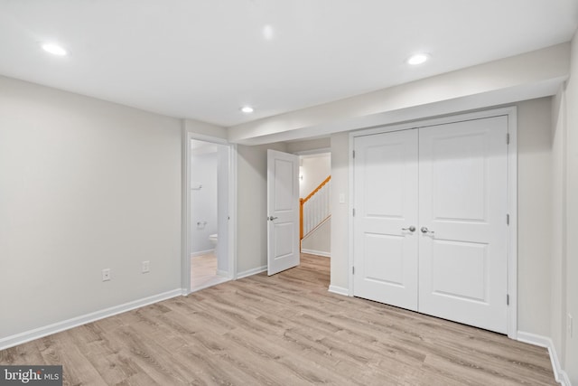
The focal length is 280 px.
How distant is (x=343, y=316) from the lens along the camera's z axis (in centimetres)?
297

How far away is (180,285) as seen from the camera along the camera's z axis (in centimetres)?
370

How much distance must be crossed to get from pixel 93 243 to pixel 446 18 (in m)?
3.58

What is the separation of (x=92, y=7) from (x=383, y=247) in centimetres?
329

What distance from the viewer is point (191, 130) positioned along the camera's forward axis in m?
3.77

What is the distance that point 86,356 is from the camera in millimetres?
2242

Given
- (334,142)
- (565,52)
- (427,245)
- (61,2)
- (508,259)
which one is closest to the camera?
(61,2)

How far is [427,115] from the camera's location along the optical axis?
2725 mm

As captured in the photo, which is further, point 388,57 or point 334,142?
point 334,142

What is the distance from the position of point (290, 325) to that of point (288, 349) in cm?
42

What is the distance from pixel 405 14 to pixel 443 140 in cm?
169

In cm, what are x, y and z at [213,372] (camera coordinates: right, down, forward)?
(-55, 131, 204)

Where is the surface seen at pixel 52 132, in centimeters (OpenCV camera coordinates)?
(-224, -57, 266)

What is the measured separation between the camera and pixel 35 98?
8.38ft

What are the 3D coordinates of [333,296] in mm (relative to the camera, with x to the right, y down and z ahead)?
(570, 1324, 3572)

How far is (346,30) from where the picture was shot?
5.74ft

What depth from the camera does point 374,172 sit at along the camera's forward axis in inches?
134

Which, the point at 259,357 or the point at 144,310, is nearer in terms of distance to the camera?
the point at 259,357

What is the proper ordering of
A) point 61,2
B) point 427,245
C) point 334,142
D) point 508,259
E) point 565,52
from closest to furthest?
1. point 61,2
2. point 565,52
3. point 508,259
4. point 427,245
5. point 334,142

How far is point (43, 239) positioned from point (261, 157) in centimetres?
301

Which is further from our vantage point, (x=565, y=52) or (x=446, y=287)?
(x=446, y=287)

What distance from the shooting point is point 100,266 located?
117 inches

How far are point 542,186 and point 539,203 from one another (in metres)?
0.15
